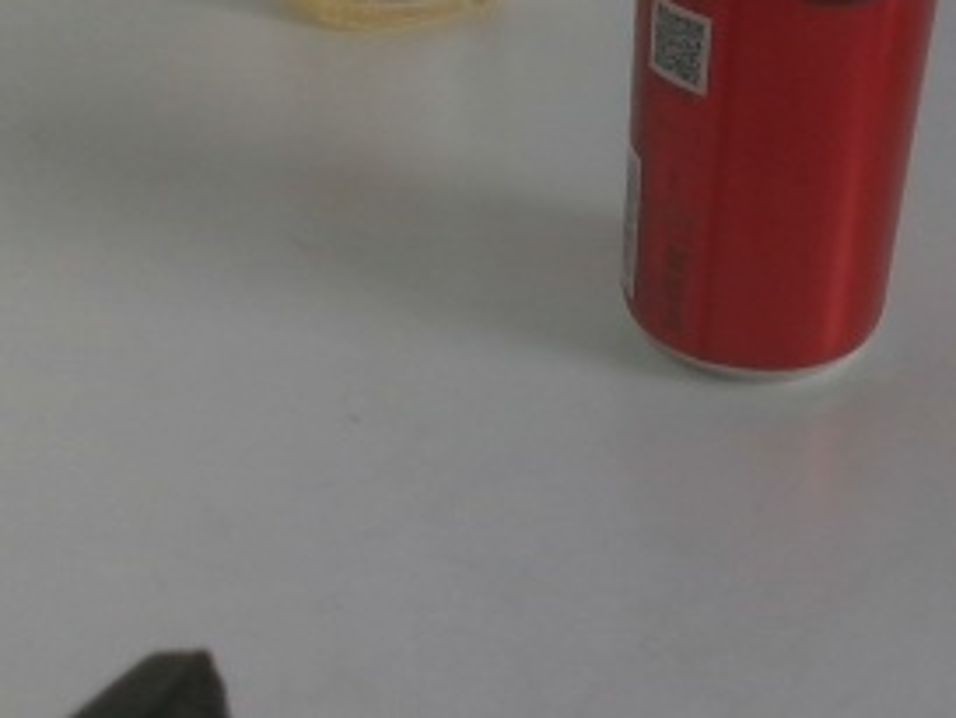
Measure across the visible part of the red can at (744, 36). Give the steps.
Physical size ≈ 5.2 cm
Endpoints: (638, 30), (925, 47)
Apparent size = √((925 - 638)² + (47 - 30)²) = 288 px
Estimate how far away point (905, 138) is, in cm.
30.4
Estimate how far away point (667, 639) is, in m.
0.261
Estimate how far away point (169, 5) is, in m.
0.447
